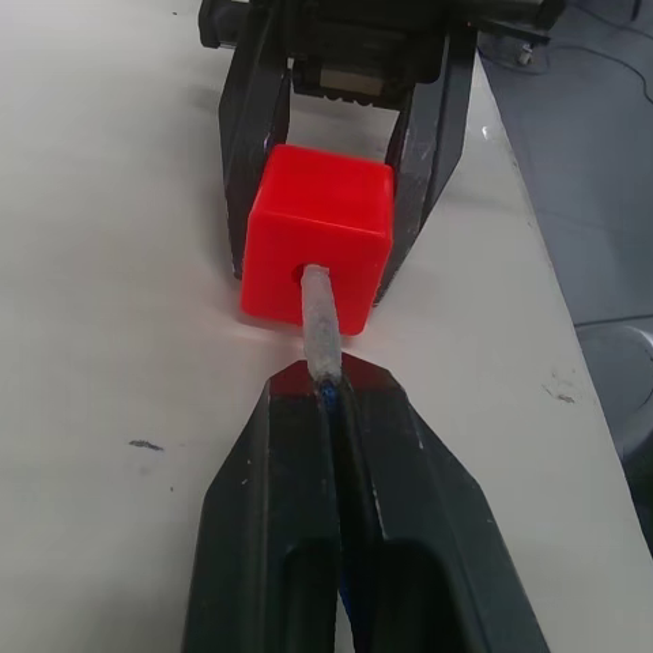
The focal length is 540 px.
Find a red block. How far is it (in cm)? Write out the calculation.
Location: (319, 245)
Opposite edges: (248, 226), (389, 253)
Apparent span = √((389 - 248)² + (253 - 226)²) = 144 px
Real span ≈ 2.9 cm
Depth = focal length · real span / apparent span = 540 · 2.9 / 144 = 10.9 cm
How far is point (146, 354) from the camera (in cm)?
11.7
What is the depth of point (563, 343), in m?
0.14
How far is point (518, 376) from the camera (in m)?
0.13
